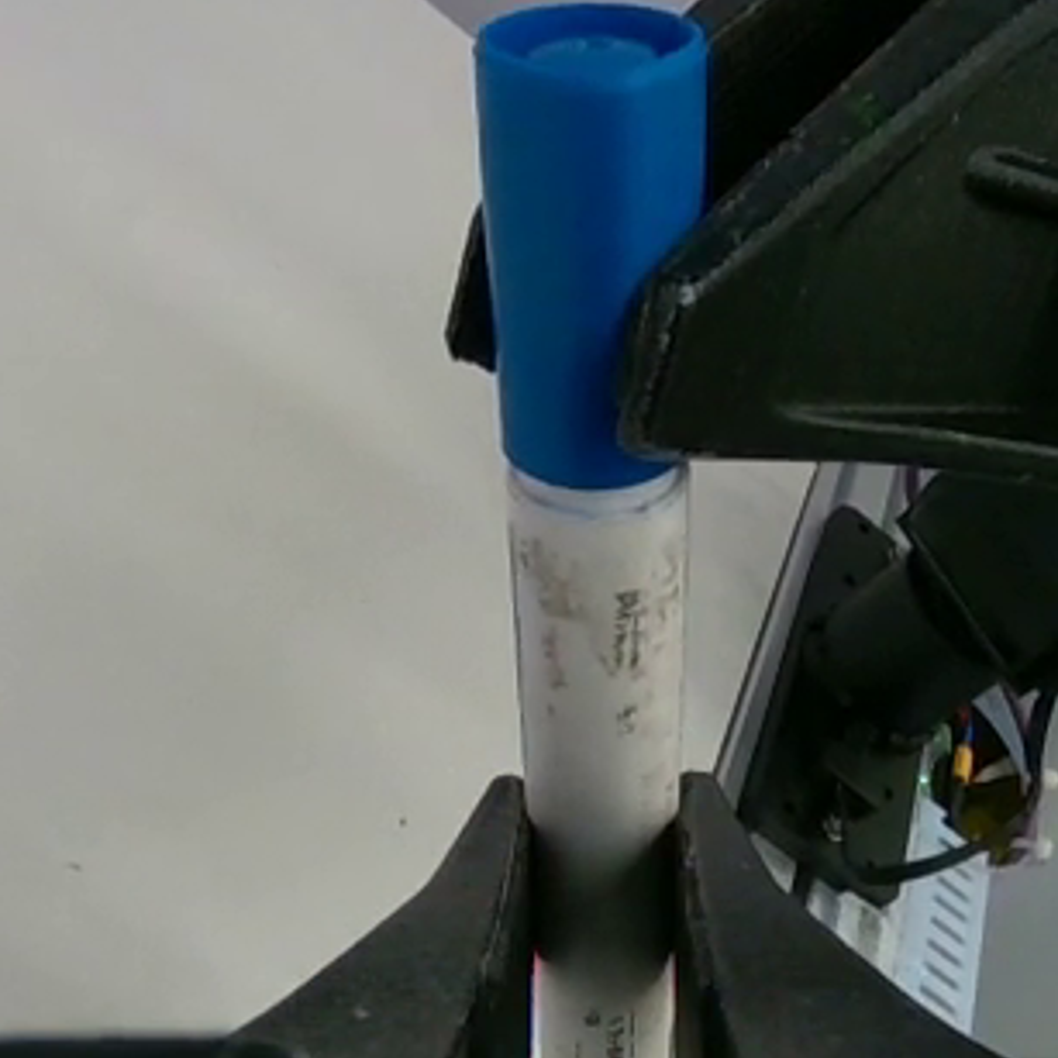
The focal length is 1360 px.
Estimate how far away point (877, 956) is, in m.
0.490
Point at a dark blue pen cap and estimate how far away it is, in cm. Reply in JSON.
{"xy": [591, 94], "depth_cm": 8.2}
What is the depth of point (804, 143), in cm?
9.7
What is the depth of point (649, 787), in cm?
12.2
